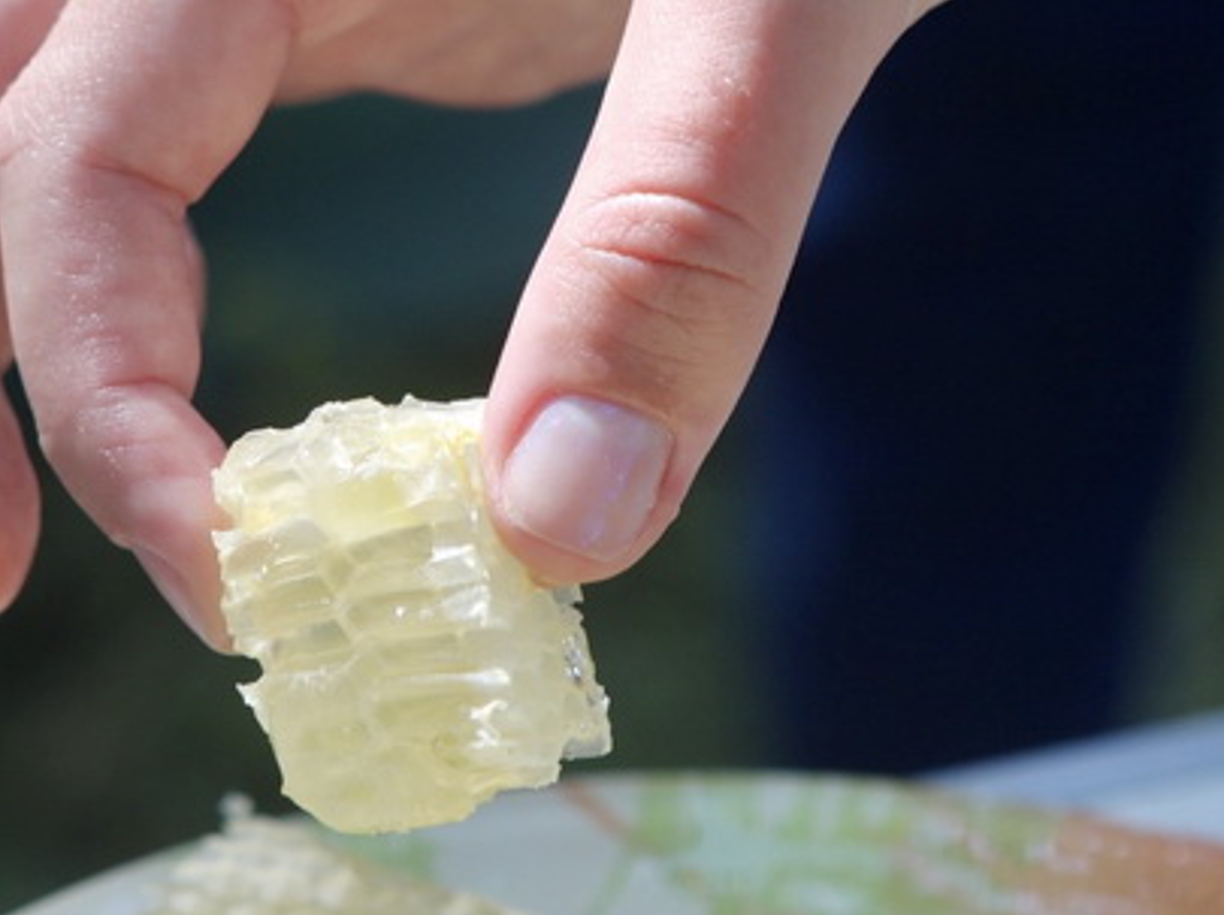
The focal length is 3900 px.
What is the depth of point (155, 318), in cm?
38.7
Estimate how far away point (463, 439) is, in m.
0.36
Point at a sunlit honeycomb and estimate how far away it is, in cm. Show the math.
Location: (397, 620)
Opposite edges: (297, 427), (485, 798)
Apparent span = sqrt((485 - 297)**2 + (798 - 427)**2) = 416 px
True span ~ 3.8 cm
Distance from the camera = focal length * true span / apparent span = 3900 * 3.8 / 416 = 35.6 cm
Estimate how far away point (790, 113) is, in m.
0.35
